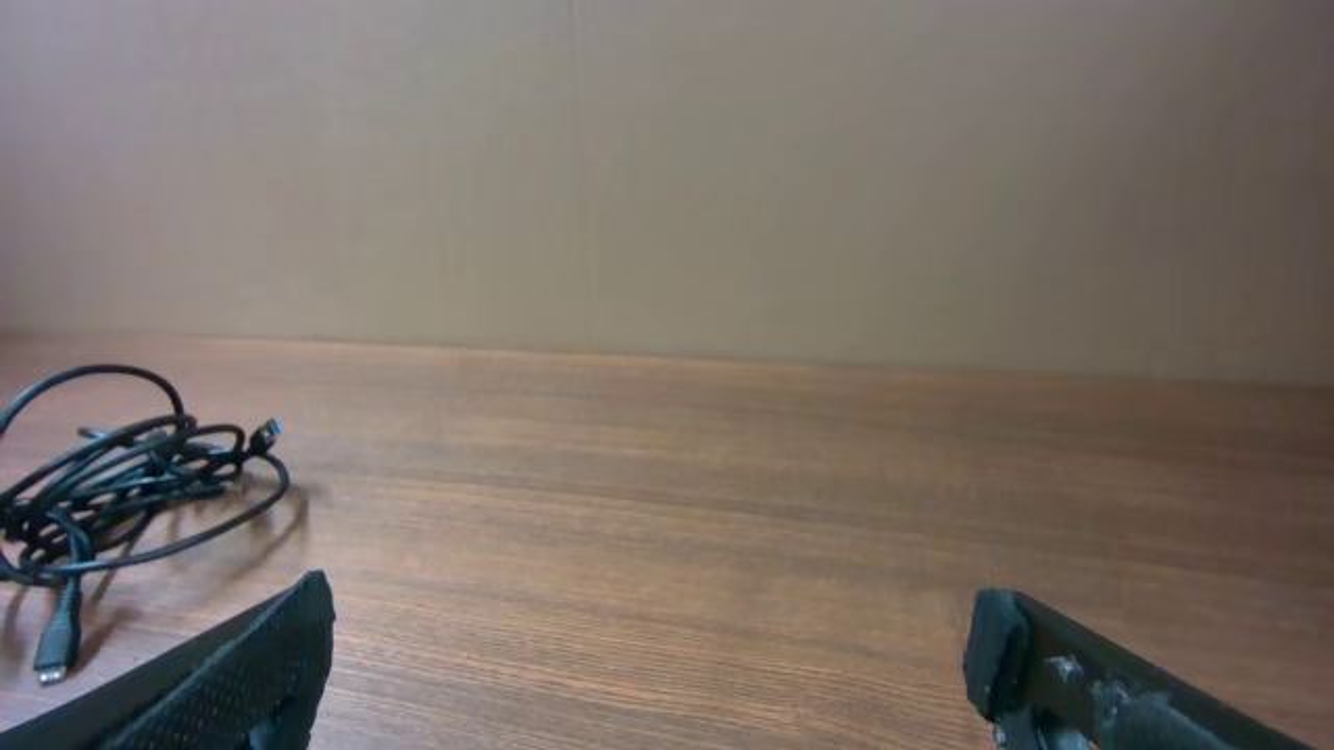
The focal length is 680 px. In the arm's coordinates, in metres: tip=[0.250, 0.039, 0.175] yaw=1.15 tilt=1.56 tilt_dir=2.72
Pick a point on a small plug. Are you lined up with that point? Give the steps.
Small plug: at (57, 648)
Going straight down, the gripper lands: below the image
Gap right in the image ≈ -0.303 m
Gap up in the image ≈ 0.166 m
Image right, in the arm's axes = (cos(yaw), sin(yaw)) = (cos(1.15), sin(1.15)) = (0.408, 0.913)
Image up, in the arm's axes = (-sin(yaw), cos(yaw)) = (-0.913, 0.408)
Move = gap right × image right + gap up × image up = -0.303 × (0.408, 0.913) + 0.166 × (-0.913, 0.408) = (-0.275, -0.209) m
Goal = tip + move = (0.250, 0.039) + (-0.275, -0.209) = (-0.025, -0.170) m
Length of the move = √((-0.275)² + (-0.209)²) = 0.345 m
Lined up (within 0.02 m)? 0.345 ≥ 0.02, so no
